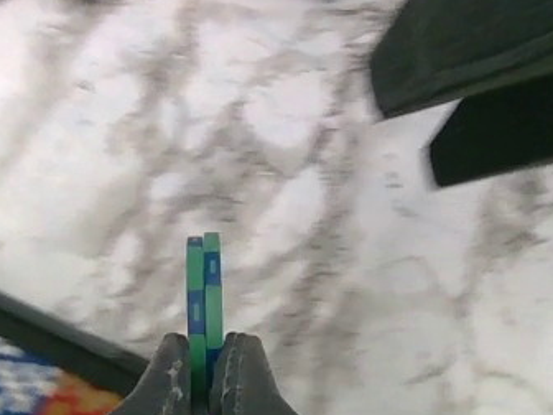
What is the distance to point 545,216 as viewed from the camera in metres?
0.397

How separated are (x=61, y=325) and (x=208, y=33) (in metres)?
0.232

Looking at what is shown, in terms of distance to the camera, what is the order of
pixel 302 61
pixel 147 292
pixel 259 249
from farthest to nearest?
pixel 302 61 > pixel 259 249 > pixel 147 292

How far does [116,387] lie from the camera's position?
0.228 m

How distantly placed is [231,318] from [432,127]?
0.586 feet

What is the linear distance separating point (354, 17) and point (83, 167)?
211 mm

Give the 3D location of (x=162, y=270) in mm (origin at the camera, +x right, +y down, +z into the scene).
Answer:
(-52, 29, 318)

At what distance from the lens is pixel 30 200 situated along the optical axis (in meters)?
0.322

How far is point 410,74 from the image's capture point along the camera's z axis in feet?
0.451

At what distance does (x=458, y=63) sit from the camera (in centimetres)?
13.5

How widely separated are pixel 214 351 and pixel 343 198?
24.6cm

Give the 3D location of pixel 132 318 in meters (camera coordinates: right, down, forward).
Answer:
(-0.062, 0.048, 0.300)

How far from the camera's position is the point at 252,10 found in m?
0.439

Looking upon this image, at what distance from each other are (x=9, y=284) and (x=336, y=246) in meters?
0.153

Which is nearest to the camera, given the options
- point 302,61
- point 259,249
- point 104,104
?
point 259,249

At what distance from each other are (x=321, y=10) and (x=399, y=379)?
245 millimetres

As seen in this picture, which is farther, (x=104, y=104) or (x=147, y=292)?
(x=104, y=104)

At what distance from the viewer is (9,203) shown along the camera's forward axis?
0.319 m

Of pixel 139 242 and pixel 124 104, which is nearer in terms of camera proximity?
pixel 139 242

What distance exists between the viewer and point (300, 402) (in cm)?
29.6

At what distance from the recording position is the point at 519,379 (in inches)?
13.00

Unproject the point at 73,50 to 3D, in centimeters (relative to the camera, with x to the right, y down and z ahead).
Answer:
(-10.9, -8.4, 38.4)

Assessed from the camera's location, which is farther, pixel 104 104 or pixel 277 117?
pixel 277 117
